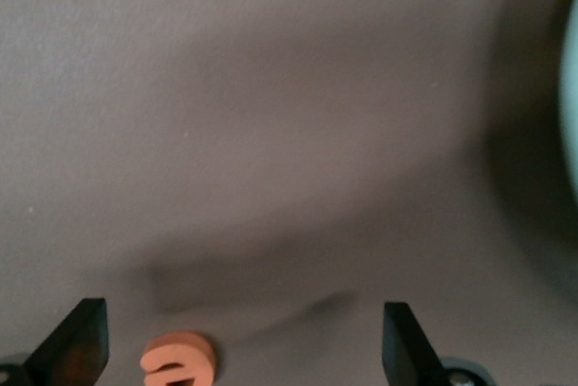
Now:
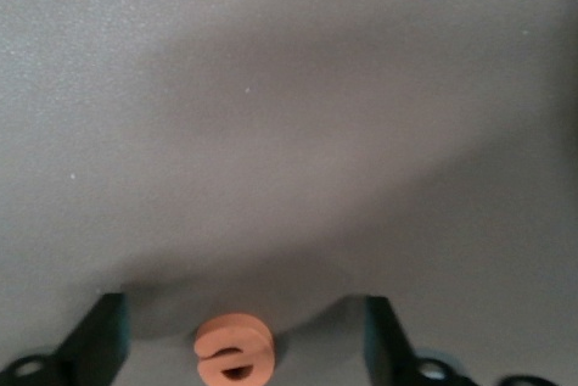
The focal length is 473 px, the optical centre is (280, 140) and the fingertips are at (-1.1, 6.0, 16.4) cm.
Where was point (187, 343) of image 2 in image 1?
[136, 359]
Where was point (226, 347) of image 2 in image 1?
[170, 362]
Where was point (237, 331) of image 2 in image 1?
[180, 348]
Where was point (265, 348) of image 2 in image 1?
[205, 363]
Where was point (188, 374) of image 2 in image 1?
out of view
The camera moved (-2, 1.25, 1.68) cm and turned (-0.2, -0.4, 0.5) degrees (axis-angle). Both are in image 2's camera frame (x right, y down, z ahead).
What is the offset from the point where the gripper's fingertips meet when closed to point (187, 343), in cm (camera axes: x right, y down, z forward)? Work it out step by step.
In image 1: (136, 359)
Lens distortion: small
Corrected for the turn = (136, 359) rotated by (0.2, 0.4, -0.5) degrees = (142, 358)
Parallax in x = 142 - 187 = -45 px
Pixels from centre = 142 - 280 = -138 px
Depth = (focal length * move right - pixels from centre * move ahead) / parallax = (473 * (-2) - (-138) * 1.68) / (-45) = (-946 - (-231.84)) / (-45) = -714.16 / (-45) = 15.9 cm
Right of the camera = (x - centre x) * depth / focal length = (187 - 280) * 15.9 / 473 = -3.1 cm
Down from the camera = (y - centre y) * depth / focal length = (343 - 140) * 15.9 / 473 = 6.8 cm
Offset = (right, down, depth) - fingertips = (-3.1, 6.8, 15.9) - (-1.1, 6.0, 16.4) = (-2.0, 0.8, -0.5) cm
Between the fingers? maybe
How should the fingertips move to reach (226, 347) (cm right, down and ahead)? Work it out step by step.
In image 1: (170, 362)
Lens distortion: small
Corrected for the turn = (170, 362) rotated by (0.2, 0.4, -0.5) degrees = (176, 361)
Parallax in x = 176 - 226 = -50 px
Pixels from centre = 176 - 280 = -104 px
Depth = (focal length * move right - pixels from centre * move ahead) / parallax = (473 * (-2) - (-104) * 1.68) / (-50) = (-946 - (-174.72)) / (-50) = -771.28 / (-50) = 15.4 cm
Right of the camera = (x - centre x) * depth / focal length = (226 - 280) * 15.4 / 473 = -1.8 cm
Down from the camera = (y - centre y) * depth / focal length = (347 - 140) * 15.4 / 473 = 6.7 cm
Offset = (right, down, depth) - fingertips = (-1.8, 6.7, 15.4) - (-1.1, 6.0, 16.4) = (-0.7, 0.7, -1.0) cm
Between the fingers? yes
